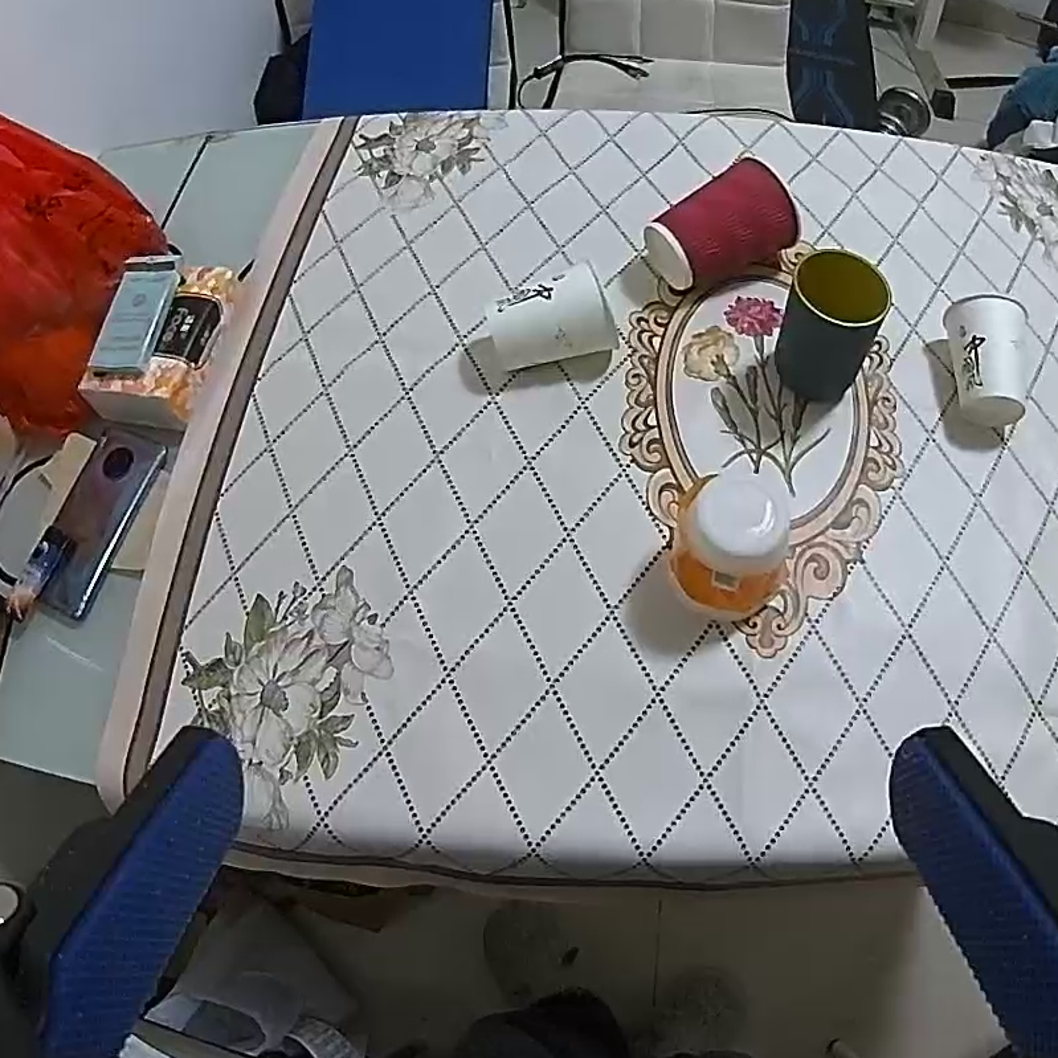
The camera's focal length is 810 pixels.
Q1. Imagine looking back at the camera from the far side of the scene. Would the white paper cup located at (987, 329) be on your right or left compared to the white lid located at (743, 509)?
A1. left

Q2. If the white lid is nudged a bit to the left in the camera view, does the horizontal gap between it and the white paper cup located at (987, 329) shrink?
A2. no

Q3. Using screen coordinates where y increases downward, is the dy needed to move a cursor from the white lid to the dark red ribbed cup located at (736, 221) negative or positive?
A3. negative

